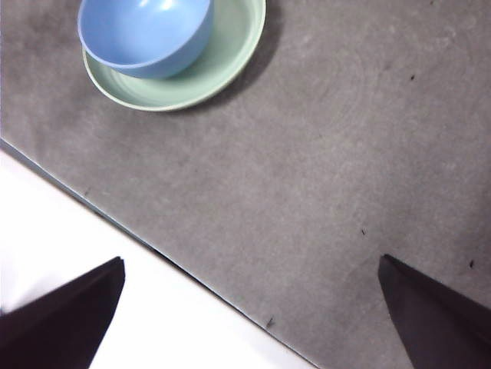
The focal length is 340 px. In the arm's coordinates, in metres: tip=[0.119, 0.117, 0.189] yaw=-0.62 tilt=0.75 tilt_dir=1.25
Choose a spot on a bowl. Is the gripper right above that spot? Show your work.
Bowl: at (146, 35)
Where the gripper would land: (306, 289)
Gap right in the image: about -0.163 m
Gap up in the image: about 0.266 m
Image right, in the arm's axes = (cos(yaw), sin(yaw)) = (cos(-0.62), sin(-0.62)) = (0.814, -0.581)
Image up, in the arm's axes = (-sin(yaw), cos(yaw)) = (0.581, 0.814)
Move = gap right * image right + gap up * image up = -0.163 * (0.814, -0.581) + 0.266 * (0.581, 0.814) = (0.022, 0.311) m
Target = tip + move = (0.119, 0.117) + (0.022, 0.311) = (0.141, 0.428) m
Distance to move = sqrt(0.022^2 + 0.311^2) = 0.312 m
Lined up (within 0.02 m)? 0.312 >= 0.02, so no
